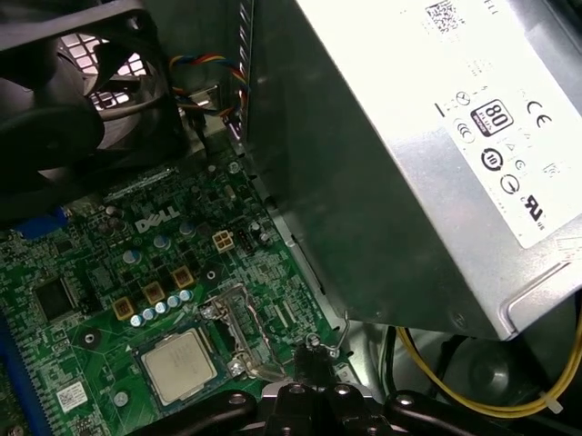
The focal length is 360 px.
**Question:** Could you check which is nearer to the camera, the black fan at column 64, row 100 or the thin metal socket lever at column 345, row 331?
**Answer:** The black fan

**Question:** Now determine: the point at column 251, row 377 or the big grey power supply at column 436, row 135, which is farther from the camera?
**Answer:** The point at column 251, row 377

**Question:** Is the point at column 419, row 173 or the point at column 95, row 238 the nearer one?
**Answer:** The point at column 419, row 173

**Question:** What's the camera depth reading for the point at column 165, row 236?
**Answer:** 0.218 m

